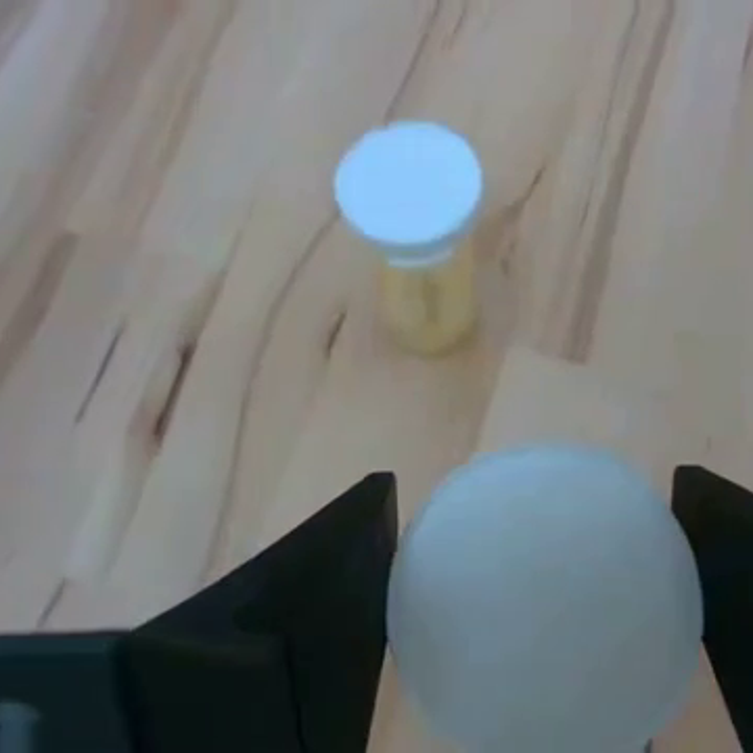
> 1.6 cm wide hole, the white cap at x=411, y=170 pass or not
No.
